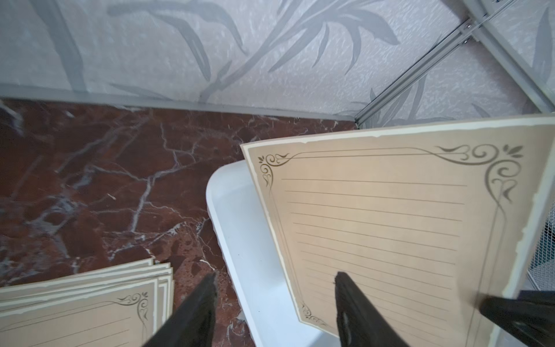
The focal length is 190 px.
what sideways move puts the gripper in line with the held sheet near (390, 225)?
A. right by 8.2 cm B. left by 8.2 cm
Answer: A. right by 8.2 cm
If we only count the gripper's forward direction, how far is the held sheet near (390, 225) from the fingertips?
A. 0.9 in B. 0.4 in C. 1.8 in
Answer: C. 1.8 in
